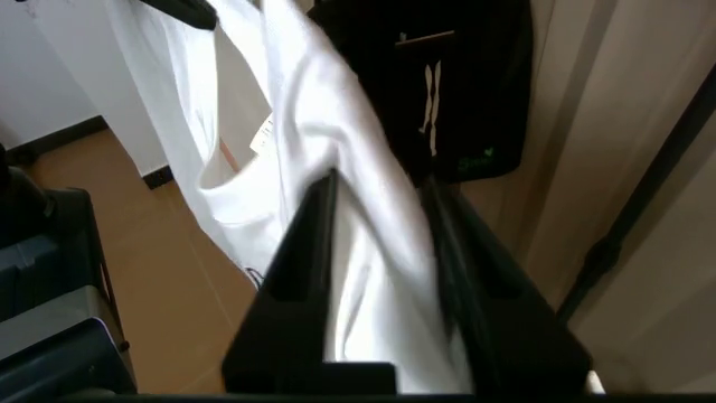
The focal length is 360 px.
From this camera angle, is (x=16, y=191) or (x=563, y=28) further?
(x=563, y=28)

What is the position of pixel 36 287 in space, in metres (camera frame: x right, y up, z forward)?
(-0.365, -0.093, 0.404)

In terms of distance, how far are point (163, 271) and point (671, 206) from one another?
1606 millimetres

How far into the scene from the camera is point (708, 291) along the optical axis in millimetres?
640

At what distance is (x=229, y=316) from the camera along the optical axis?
4.351ft

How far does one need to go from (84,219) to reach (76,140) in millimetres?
2137

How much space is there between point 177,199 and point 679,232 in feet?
5.984

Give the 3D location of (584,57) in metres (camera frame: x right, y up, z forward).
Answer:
(0.393, 0.255, 0.608)

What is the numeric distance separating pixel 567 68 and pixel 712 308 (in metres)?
0.513

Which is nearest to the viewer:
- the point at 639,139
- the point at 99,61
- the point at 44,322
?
the point at 44,322

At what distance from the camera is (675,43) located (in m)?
0.501

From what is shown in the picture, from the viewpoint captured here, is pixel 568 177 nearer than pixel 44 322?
No

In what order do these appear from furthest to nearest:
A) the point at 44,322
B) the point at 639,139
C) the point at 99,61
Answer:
the point at 99,61, the point at 639,139, the point at 44,322

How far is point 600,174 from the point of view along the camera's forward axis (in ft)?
2.329

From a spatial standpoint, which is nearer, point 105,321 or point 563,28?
point 105,321

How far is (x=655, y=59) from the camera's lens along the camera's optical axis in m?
0.529

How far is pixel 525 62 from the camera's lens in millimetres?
674

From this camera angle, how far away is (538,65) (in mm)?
687

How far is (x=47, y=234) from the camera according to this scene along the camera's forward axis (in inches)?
17.51

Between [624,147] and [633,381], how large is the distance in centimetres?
65.6

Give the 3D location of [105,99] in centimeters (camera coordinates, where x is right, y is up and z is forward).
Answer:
(-105.5, 45.0, 149.2)

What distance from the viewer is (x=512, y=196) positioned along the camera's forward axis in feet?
3.127

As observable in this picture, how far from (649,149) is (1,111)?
262.4cm
